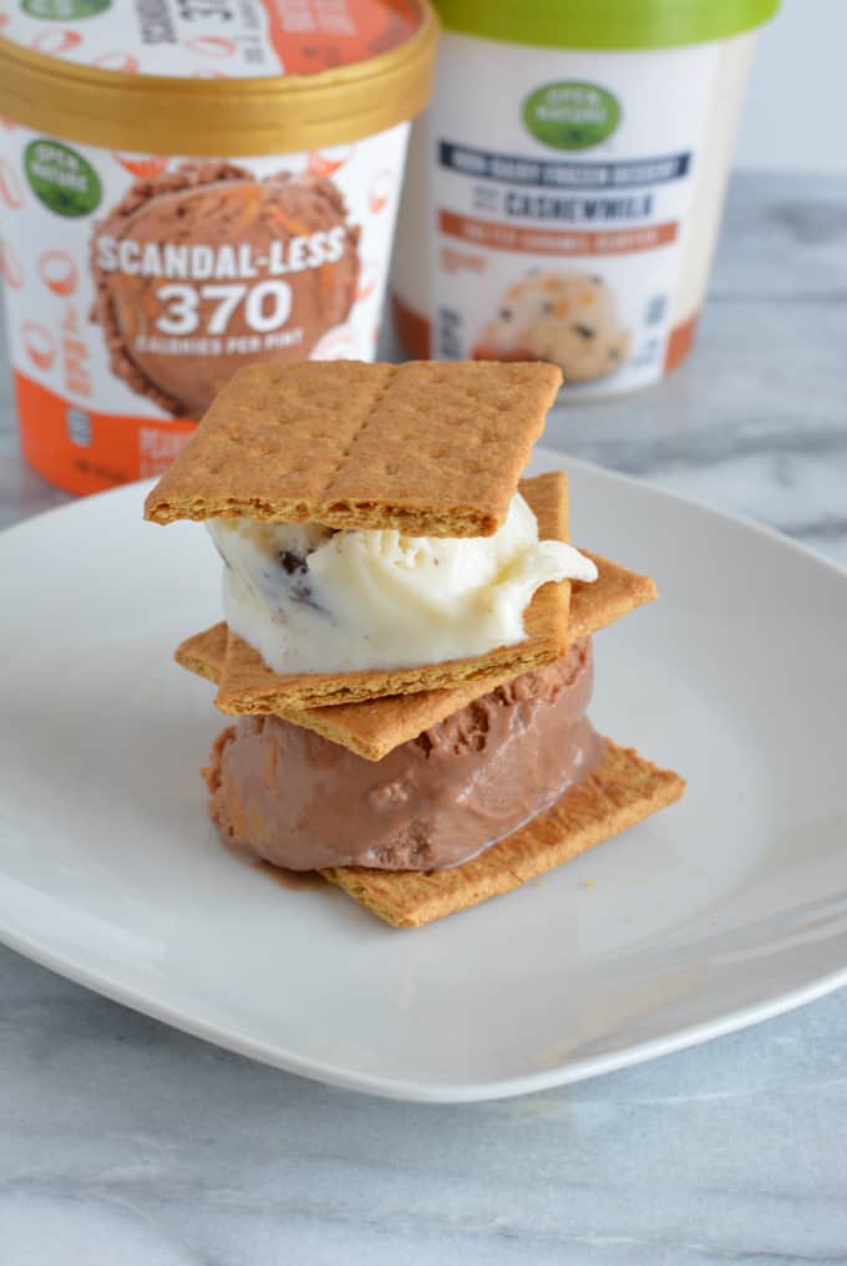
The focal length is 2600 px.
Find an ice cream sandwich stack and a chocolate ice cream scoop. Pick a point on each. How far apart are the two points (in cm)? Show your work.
Ice cream sandwich stack: pixel (404, 635), depth ≈ 45.1 cm
Chocolate ice cream scoop: pixel (411, 781), depth ≈ 46.2 cm
Offset in the image plane ≈ 2.6 cm
Depth offset = 46.2 - 45.1 = 1.1 cm
Straight-line distance = √(offset in the image plane² + depth offset²) = √(2.6² + 1.1²) = 2.8 cm
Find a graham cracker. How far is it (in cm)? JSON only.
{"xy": [426, 706], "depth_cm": 44.9}
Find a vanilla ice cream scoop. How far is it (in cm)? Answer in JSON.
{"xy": [381, 589], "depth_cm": 44.9}
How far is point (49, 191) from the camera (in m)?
0.572
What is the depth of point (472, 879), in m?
0.462
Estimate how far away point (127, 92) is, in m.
0.545
